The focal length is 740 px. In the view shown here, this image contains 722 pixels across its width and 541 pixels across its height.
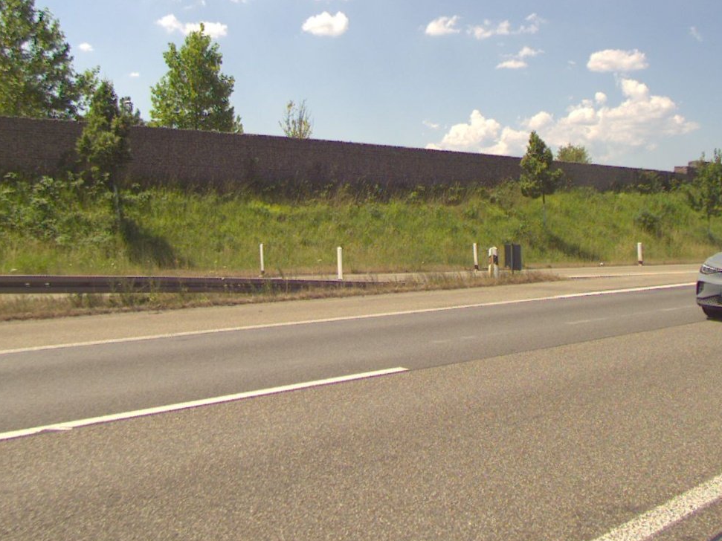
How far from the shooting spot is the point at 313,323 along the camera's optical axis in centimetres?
1147

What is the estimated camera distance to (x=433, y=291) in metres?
17.8

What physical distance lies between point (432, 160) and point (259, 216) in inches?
494

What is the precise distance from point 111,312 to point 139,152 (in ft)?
61.7

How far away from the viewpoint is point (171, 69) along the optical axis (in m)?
39.5

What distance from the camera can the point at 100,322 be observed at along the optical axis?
1146 cm

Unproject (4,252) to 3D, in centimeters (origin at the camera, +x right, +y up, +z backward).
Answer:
(-1163, 58, -2364)

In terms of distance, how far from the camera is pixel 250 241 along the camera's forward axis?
29.1 meters

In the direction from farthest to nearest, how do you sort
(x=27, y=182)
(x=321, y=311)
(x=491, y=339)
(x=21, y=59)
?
1. (x=21, y=59)
2. (x=27, y=182)
3. (x=321, y=311)
4. (x=491, y=339)

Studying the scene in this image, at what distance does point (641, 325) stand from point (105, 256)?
741 inches

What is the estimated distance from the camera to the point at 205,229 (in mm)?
28829

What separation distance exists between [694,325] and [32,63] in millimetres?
30995

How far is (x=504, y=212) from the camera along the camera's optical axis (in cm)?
3953

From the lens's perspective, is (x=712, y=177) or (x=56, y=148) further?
(x=712, y=177)

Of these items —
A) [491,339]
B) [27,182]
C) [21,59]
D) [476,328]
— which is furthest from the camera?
[21,59]

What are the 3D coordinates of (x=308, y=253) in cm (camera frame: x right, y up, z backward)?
(-211, 65, -2943)

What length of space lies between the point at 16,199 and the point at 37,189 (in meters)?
0.94

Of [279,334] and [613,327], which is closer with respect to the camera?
[279,334]

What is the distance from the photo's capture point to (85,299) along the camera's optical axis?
1320 centimetres

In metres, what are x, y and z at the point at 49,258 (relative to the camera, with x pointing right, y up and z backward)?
(-9.68, 0.36, -22.55)

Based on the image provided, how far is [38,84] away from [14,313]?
23830 millimetres

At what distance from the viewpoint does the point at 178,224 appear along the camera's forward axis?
1115 inches

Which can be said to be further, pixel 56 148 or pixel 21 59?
pixel 21 59
